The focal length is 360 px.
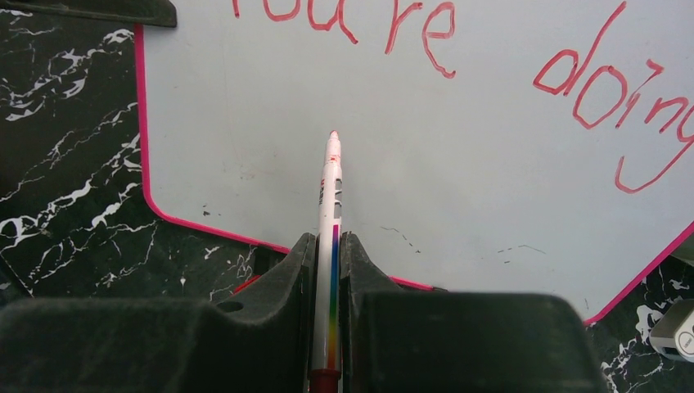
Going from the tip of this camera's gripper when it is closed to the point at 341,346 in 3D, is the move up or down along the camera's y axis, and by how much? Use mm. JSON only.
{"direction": "down", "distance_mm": 23}

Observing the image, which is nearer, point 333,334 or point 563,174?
point 333,334

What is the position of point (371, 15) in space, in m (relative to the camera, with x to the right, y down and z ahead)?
(0.014, -0.110, 0.210)

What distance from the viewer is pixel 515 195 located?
0.862ft

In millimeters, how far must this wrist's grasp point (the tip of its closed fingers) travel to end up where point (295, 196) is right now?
142

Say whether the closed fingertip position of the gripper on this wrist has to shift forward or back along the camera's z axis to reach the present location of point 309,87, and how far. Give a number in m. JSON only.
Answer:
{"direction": "forward", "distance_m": 0.088}

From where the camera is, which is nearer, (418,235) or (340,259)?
(340,259)

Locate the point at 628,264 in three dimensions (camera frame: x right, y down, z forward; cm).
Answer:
(22.9, 5.2, 28.6)

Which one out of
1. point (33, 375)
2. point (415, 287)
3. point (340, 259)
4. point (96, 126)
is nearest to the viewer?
point (33, 375)

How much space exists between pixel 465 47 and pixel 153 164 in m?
0.245

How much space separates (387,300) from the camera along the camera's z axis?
0.118ft

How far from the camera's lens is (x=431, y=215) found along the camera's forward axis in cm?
28.1

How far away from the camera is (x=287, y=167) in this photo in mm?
272

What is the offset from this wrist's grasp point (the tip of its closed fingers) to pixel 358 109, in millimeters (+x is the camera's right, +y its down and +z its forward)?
(15, -80, 92)

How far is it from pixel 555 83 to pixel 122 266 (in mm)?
371

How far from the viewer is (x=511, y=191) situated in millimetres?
262

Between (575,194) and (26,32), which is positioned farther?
(26,32)

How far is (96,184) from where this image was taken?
0.336 meters

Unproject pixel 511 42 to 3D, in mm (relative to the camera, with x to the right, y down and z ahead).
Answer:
(98, -94, 209)

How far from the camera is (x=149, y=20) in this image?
0.695 ft

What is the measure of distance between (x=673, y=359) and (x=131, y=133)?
593 mm

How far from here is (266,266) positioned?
325 millimetres

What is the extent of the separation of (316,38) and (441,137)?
0.344 ft

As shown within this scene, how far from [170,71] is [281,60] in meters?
0.079

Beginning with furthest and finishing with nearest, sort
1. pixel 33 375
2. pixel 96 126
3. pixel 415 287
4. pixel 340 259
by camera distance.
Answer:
pixel 96 126 > pixel 415 287 > pixel 340 259 > pixel 33 375

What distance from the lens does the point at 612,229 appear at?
270 millimetres

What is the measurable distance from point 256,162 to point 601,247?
280mm
